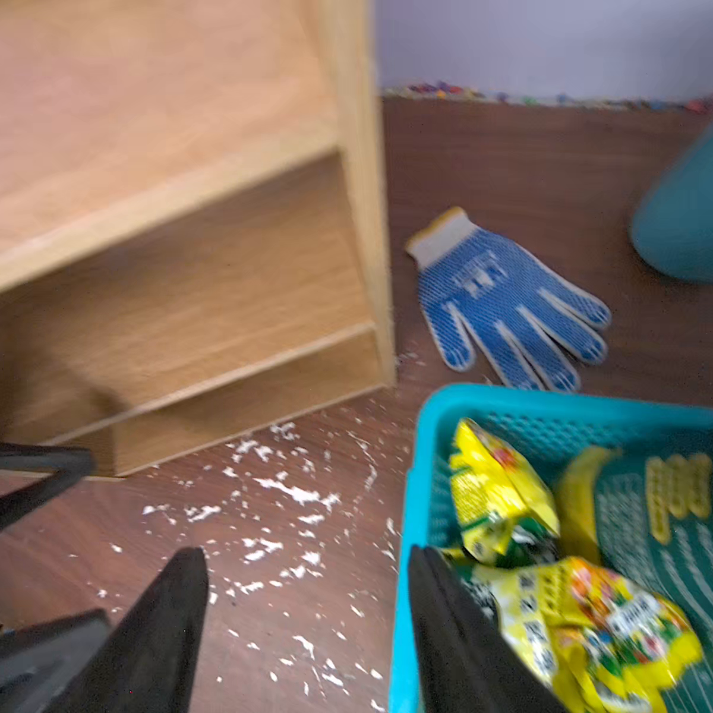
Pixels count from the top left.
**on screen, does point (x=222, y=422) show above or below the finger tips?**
In the 2D image, point (x=222, y=422) is above the finger tips.

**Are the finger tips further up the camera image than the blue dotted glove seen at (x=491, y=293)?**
No.

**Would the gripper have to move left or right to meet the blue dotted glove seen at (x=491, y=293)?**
From the hand's current position, the blue dotted glove seen at (x=491, y=293) is to the right.

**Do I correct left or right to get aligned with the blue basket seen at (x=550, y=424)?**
To bring the tool in line with the blue basket seen at (x=550, y=424), nudge it right.

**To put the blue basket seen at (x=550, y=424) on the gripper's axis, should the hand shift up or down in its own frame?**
For pointing at the blue basket seen at (x=550, y=424), the required vertical shift in gripper coordinates is down.

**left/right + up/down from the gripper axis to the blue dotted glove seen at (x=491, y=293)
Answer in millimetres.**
In the gripper's own frame, pointing the fingers straight at the blue dotted glove seen at (x=491, y=293) calls for a shift of 196 millimetres right and 48 millimetres down.

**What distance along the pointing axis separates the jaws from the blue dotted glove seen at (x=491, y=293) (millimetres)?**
The axial distance from the jaws to the blue dotted glove seen at (x=491, y=293) is 334 millimetres.

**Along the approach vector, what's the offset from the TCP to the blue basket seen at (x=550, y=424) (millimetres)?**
In the gripper's forward direction, the gap from the tips to the blue basket seen at (x=550, y=424) measures 176 millimetres.

